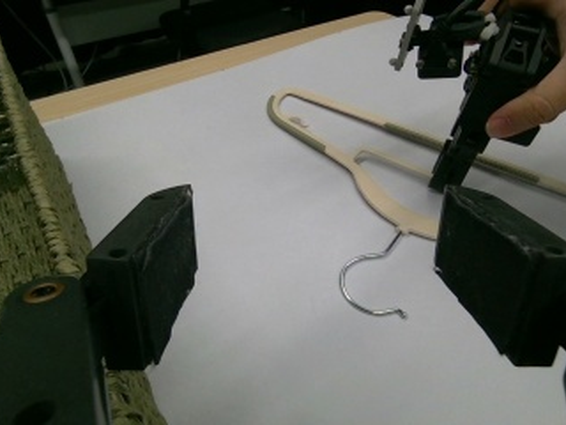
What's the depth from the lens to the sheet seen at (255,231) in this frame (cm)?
30.2 cm.
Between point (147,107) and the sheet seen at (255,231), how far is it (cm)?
22.7 cm.
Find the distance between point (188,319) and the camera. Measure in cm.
24.8 cm.
